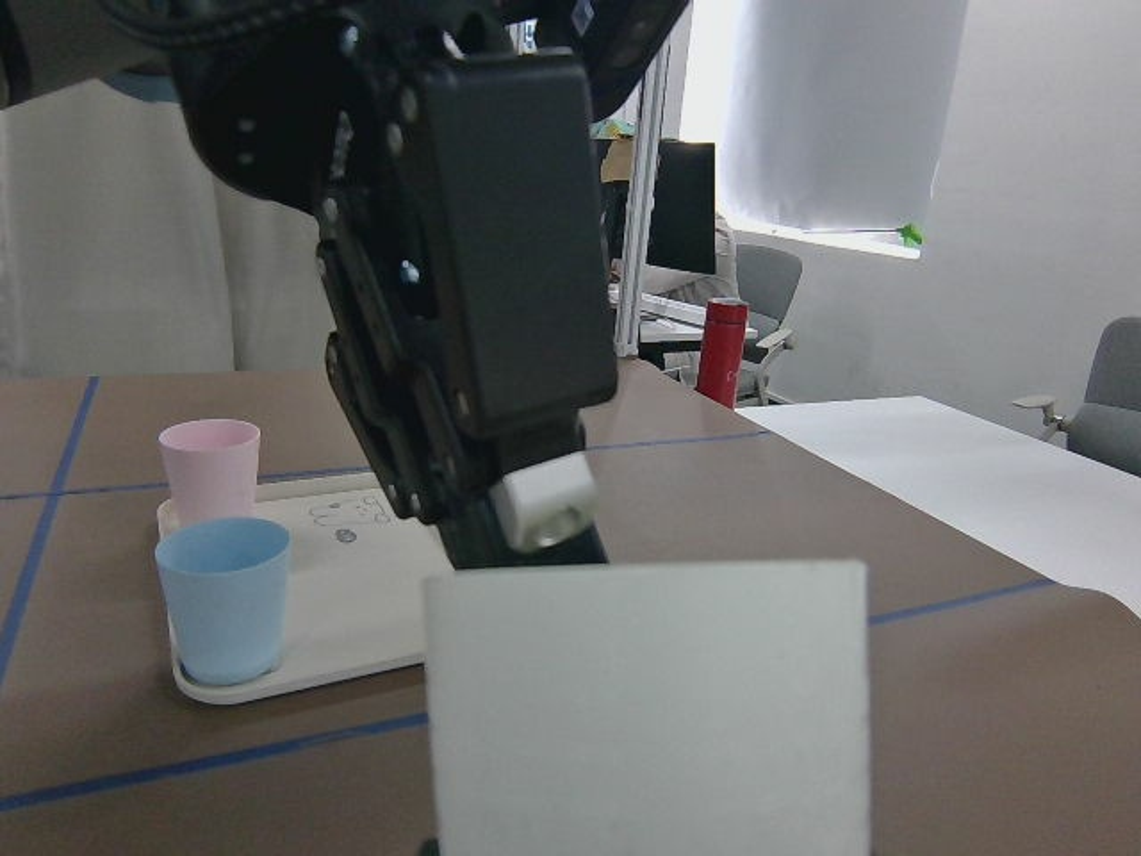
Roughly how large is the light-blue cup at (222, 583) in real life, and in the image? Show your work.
Actual size ≈ 10.0 cm
Opposite edges: (222, 519), (222, 683)
Apparent size = 683 − 519 = 164 px
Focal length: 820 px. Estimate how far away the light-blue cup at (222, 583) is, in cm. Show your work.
Distance = focal length × actual size / apparent size = 820 × 10.0 / 164 = 50.0 cm
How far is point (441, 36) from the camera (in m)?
0.18
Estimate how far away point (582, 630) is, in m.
0.13
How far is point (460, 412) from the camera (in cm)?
17.9
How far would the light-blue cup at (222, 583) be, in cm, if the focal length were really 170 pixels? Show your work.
Distance = focal length × actual size / apparent size = 170 × 10.0 / 164 = 10.4 cm
